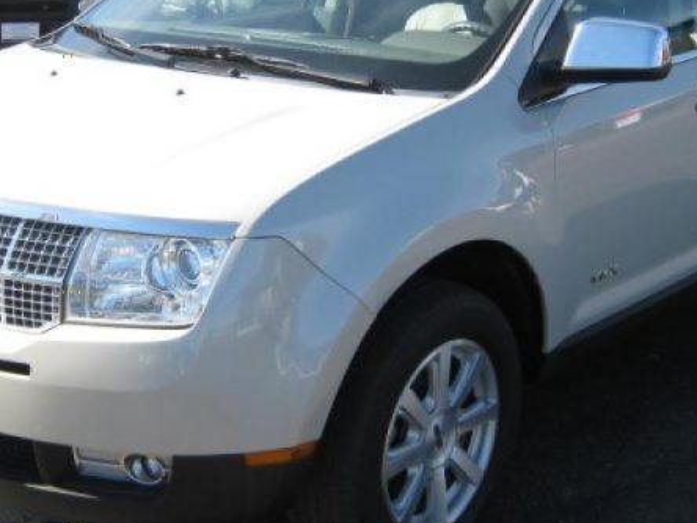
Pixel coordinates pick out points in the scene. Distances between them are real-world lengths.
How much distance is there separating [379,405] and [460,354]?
400 millimetres

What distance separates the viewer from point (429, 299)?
326cm

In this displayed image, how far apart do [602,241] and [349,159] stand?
110cm

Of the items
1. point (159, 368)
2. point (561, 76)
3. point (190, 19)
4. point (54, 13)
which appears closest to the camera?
point (159, 368)

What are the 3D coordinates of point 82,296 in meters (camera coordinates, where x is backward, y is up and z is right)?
(-2.90, -0.08, -0.58)

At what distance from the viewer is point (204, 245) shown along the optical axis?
287cm

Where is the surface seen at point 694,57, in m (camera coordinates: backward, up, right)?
(-4.30, 0.67, 1.14)

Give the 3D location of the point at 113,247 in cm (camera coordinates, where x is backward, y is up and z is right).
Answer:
(-290, 3, -51)

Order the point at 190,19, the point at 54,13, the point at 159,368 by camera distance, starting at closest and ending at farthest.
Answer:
the point at 159,368 < the point at 190,19 < the point at 54,13

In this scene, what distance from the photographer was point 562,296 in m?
3.77

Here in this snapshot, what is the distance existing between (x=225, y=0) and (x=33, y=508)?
192cm

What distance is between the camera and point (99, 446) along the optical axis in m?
2.92

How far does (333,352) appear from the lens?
2966 millimetres

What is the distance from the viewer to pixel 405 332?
3157 mm

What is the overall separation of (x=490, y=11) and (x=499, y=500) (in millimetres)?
1426

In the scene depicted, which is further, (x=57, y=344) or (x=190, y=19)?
(x=190, y=19)

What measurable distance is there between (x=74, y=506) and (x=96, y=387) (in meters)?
0.31

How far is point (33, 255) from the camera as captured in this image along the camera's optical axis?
2.94m

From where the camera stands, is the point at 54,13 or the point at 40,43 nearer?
the point at 40,43

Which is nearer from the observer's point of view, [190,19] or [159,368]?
[159,368]

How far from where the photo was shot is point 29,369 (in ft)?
9.53

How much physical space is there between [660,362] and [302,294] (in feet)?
8.25

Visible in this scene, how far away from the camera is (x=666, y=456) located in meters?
4.19
